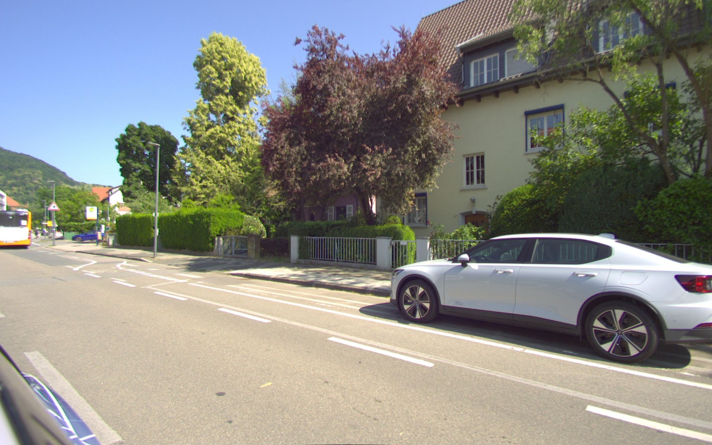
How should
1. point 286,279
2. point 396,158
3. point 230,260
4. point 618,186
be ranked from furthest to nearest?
1. point 230,260
2. point 396,158
3. point 286,279
4. point 618,186

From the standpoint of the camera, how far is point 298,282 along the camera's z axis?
427 inches

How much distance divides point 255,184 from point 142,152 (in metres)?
19.3

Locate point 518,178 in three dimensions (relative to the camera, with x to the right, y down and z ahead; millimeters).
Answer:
(6998, -1705, 15359)

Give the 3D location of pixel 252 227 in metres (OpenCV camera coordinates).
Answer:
(-5.84, 0.37, 22.11)

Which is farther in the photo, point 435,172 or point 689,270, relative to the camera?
point 435,172

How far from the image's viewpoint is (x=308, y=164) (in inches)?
506

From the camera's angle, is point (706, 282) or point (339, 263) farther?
point (339, 263)

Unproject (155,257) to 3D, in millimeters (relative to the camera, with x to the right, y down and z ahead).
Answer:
(-11207, 1998, 21217)

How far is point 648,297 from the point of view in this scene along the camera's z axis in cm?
408

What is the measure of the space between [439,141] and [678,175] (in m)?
6.35

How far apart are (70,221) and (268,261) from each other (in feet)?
182

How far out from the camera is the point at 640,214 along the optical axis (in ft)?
26.8

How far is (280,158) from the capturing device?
41.5ft

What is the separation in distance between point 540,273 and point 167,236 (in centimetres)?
2277

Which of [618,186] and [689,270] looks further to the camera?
[618,186]

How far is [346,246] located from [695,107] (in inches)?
405

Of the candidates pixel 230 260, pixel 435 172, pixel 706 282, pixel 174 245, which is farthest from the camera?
pixel 174 245

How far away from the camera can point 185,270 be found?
15.4 metres

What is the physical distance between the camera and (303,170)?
13012 mm

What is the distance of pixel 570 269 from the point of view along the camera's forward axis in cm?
467

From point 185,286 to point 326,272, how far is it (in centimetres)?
445

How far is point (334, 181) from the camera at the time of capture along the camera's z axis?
12.8 m
